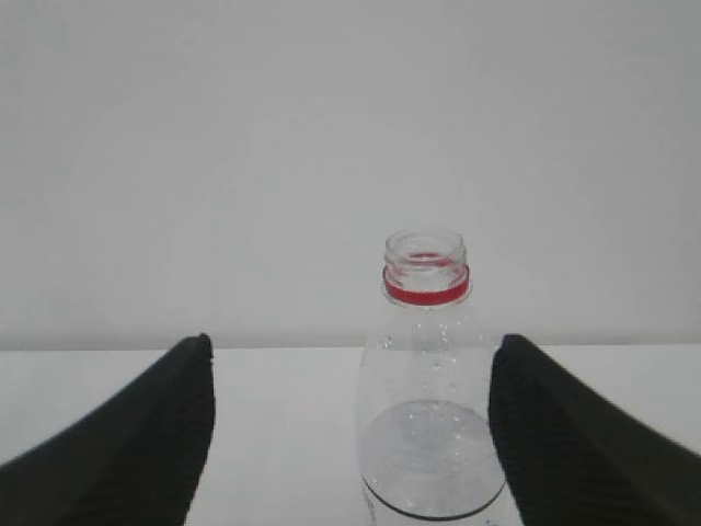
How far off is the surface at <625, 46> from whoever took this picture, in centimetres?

38.9

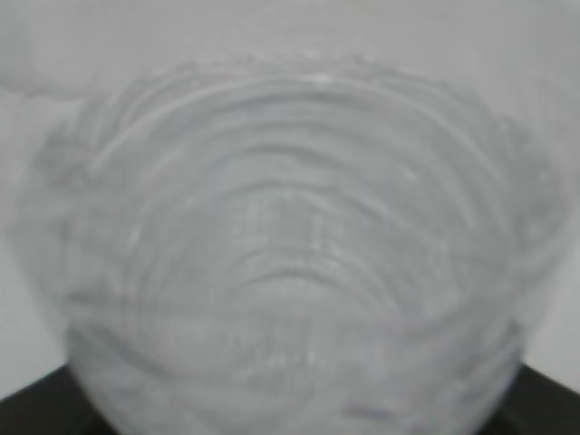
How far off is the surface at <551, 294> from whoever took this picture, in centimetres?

29.1

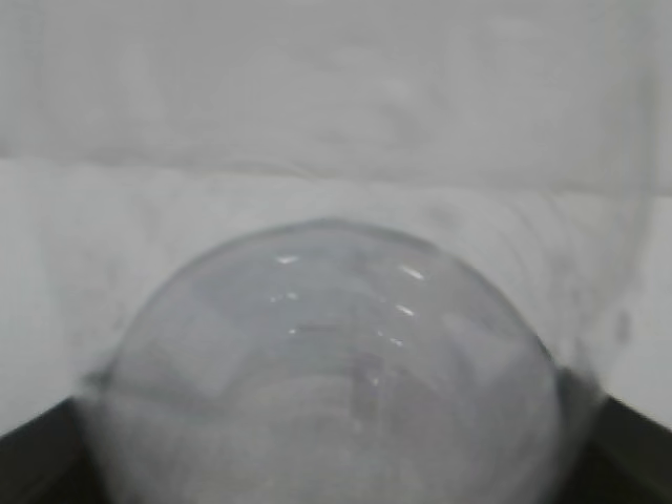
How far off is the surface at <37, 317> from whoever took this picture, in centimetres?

24.0

